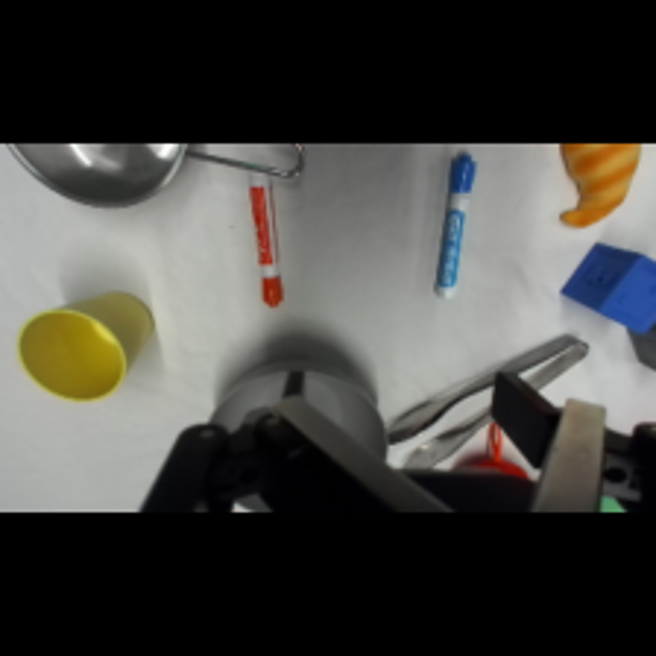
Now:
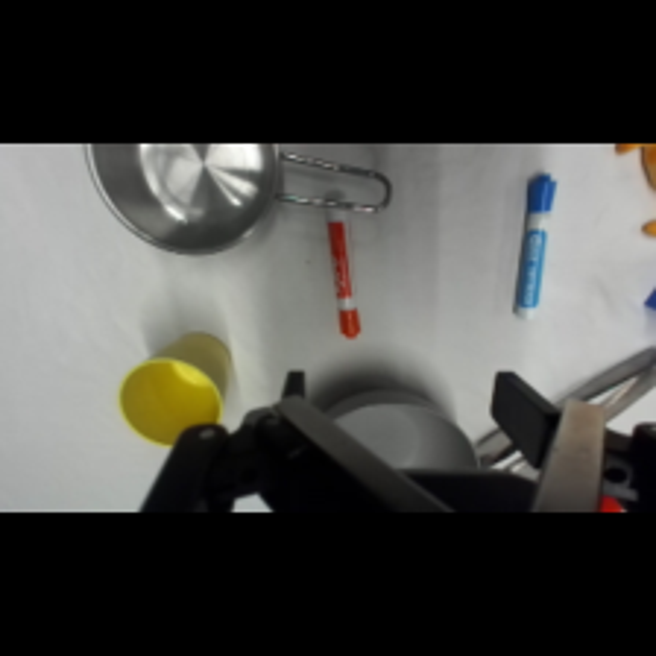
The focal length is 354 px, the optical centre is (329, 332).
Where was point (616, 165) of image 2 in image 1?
[535, 152]
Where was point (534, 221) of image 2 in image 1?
[454, 201]
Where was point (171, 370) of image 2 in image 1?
[89, 327]
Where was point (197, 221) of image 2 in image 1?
[115, 175]
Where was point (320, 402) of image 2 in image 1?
[243, 369]
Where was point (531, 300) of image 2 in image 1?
[449, 279]
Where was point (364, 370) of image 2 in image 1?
[288, 340]
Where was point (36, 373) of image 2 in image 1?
out of view
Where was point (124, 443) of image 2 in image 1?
[45, 400]
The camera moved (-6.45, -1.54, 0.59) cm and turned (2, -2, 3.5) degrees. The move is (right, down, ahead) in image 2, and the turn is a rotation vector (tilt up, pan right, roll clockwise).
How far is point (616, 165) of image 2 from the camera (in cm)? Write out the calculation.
Match in image 1: (535, 152)
Lens distortion: small
Corrected for the turn = (535, 152) rotated by (-2, 2, -3.5) degrees = (537, 151)
Disparity in x = 537 - 616 = -79 px
Pixels from centre = 537 - 329 = 208 px
Depth = (focal length · move right - pixels from centre · move ahead) / disparity = (354 · (-6.45) - 208 · 0.59) / (-79) = (-2283.3 - 122.72) / (-79) = -2406.02 / (-79) = 30.5 cm
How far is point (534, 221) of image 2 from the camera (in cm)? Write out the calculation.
Match in image 1: (454, 201)
Lens distortion: small
Corrected for the turn = (454, 201) rotated by (-2, 2, -3.5) degrees = (458, 206)
Disparity in x = 458 - 534 = -76 px
Pixels from centre = 458 - 329 = 129 px
Depth = (focal length · move right - pixels from centre · move ahead) / disparity = (354 · (-6.45) - 129 · 0.59) / (-76) = (-2283.3 - 76.11) / (-76) = -2359.41 / (-76) = 31.0 cm
